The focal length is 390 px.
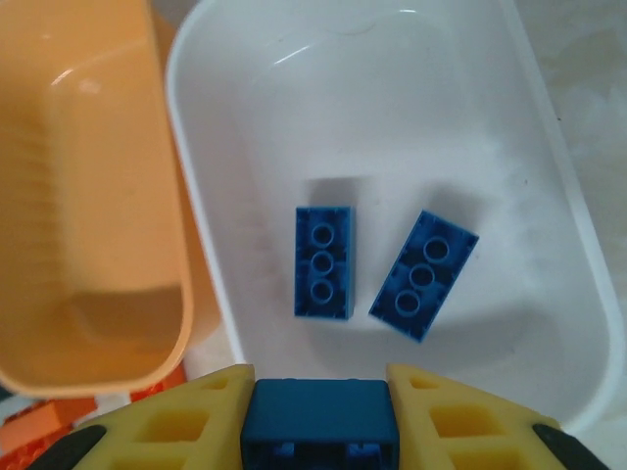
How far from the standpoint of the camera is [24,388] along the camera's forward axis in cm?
23.0

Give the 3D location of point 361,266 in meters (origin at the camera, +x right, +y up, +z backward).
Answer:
(0.029, -0.017, -0.234)

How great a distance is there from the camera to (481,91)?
8.11 inches

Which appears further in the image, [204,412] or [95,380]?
[95,380]

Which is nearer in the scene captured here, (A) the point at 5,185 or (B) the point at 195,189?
(B) the point at 195,189

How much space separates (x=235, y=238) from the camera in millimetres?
215

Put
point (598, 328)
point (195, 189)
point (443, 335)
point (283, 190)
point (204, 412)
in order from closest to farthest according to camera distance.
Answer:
point (204, 412) < point (598, 328) < point (195, 189) < point (443, 335) < point (283, 190)

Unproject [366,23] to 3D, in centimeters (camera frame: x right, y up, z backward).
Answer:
(3.1, 12.7, -22.4)

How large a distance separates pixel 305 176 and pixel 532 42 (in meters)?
0.147

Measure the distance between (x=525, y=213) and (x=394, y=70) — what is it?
110 mm

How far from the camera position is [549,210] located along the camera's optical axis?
169 mm

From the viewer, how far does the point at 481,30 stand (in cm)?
18.8

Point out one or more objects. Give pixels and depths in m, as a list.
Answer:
- white tub (393, 117): 0.228 m
- blue brick (318, 421): 0.074 m

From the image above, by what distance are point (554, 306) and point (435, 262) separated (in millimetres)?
60

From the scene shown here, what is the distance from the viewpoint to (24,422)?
0.904 ft

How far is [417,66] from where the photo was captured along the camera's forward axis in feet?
0.731

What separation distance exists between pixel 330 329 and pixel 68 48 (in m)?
0.270

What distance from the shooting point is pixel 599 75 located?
20.1cm
